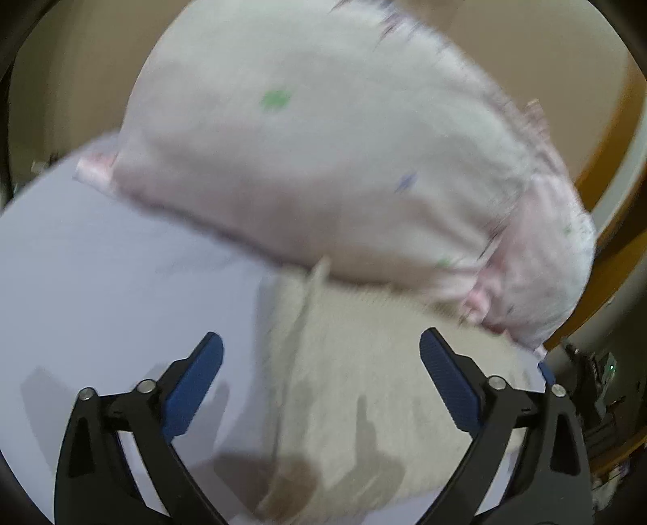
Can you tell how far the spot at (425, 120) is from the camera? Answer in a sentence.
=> The scene depth at the spot at (425, 120) is 21.0cm.
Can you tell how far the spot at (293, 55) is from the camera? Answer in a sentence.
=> Measured from the camera, the spot at (293, 55) is 16.9cm away.
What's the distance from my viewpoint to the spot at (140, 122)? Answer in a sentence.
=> The depth of the spot at (140, 122) is 18.1cm.
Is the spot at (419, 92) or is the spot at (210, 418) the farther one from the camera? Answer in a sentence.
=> Of the spot at (419, 92) and the spot at (210, 418), the one sitting further away is the spot at (419, 92).
